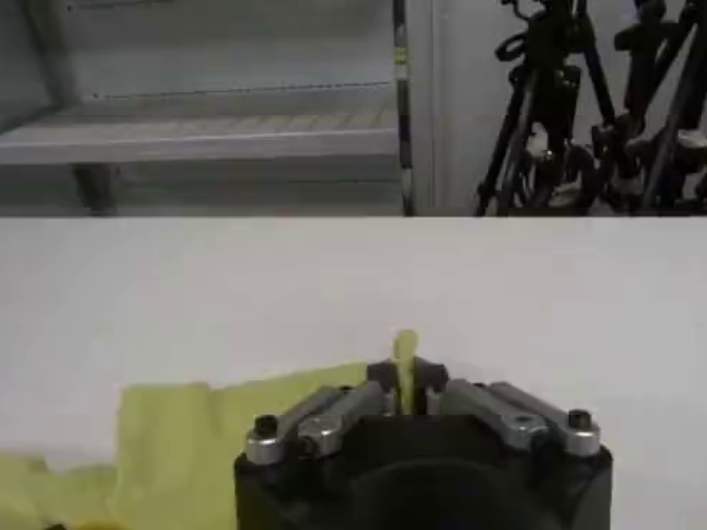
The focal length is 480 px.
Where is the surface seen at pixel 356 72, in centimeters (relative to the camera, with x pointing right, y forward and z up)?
(0.9, 112.3, 44.8)

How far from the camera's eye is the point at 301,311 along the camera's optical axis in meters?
0.284

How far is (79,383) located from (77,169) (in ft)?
4.189

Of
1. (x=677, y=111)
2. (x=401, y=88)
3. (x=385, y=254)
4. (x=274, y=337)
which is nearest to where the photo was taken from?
(x=274, y=337)

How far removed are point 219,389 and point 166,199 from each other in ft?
4.148

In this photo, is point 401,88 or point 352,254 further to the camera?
point 401,88

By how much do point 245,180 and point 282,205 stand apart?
11.3 centimetres

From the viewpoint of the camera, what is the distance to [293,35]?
44.11 inches

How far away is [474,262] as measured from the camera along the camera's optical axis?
30.9 cm

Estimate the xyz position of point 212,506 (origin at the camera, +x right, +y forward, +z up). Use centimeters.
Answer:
(-5.3, 18.4, -9.2)

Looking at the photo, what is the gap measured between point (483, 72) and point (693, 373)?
1.125m

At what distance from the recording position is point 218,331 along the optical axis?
27.7cm

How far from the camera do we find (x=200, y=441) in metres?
0.211

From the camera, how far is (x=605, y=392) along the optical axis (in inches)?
8.08

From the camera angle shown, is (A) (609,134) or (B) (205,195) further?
(B) (205,195)

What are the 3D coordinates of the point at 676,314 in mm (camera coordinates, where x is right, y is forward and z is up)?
(175, 242, -27)

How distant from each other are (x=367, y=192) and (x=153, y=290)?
3.148 feet

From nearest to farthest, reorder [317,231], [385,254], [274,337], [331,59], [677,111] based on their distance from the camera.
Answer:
[274,337]
[385,254]
[317,231]
[677,111]
[331,59]

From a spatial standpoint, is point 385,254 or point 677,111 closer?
point 385,254

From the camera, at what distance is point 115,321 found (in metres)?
0.298

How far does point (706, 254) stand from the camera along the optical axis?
11.29 inches

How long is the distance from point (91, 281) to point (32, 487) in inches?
6.68

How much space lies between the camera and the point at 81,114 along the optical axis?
114.7 centimetres
